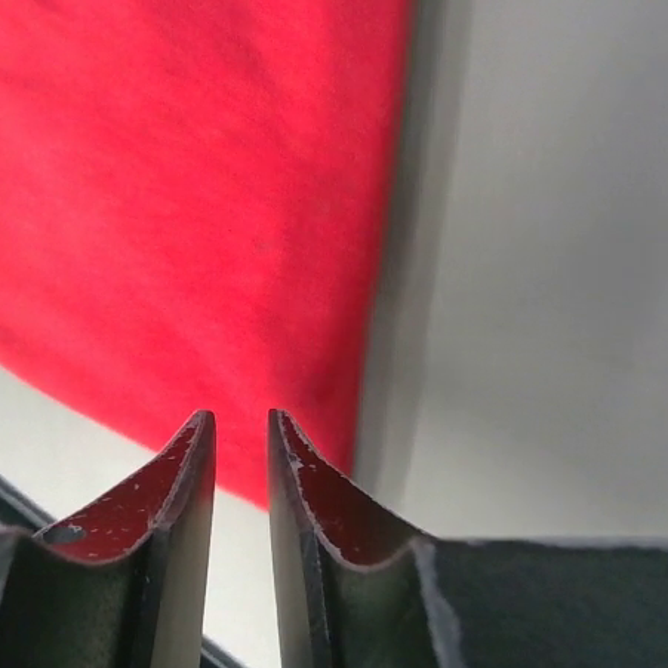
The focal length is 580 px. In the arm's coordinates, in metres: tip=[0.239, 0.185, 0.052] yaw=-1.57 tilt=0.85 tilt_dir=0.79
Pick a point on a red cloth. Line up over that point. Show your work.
Red cloth: at (141, 166)
Going straight down, the gripper lands at: (299, 389)
Gap right in the picture ≈ -0.056 m
Gap up in the picture ≈ 0.061 m
Picture right, in the arm's axes = (cos(yaw), sin(yaw)) = (cos(-1.57), sin(-1.57)) = (0.001, -1.000)
Picture up, in the arm's axes = (-sin(yaw), cos(yaw)) = (1.000, 0.001)
Move = gap right × picture right + gap up × picture up = -0.056 × (0.001, -1.000) + 0.061 × (1.000, 0.001) = (0.061, 0.056) m
Target = tip + move = (0.239, 0.185) + (0.061, 0.056) = (0.300, 0.241) m
Distance to move = √(0.061² + 0.056²) = 0.083 m
Lined up to begin with (within 0.02 m)? 0.083 ≥ 0.02, so no
